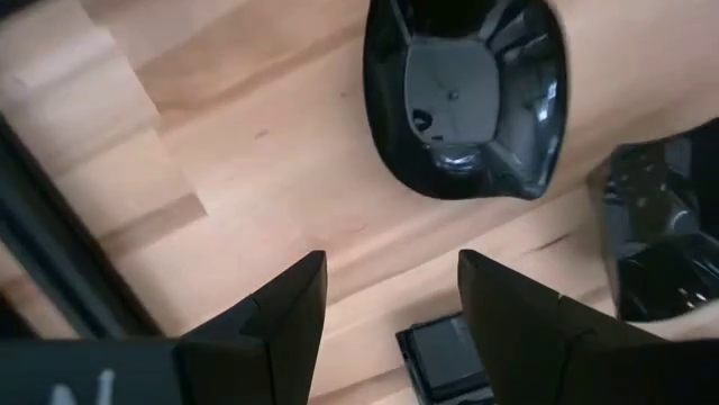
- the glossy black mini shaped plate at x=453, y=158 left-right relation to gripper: Right.
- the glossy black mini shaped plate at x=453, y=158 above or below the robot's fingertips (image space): Above.
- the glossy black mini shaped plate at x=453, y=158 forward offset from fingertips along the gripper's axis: 56 millimetres.
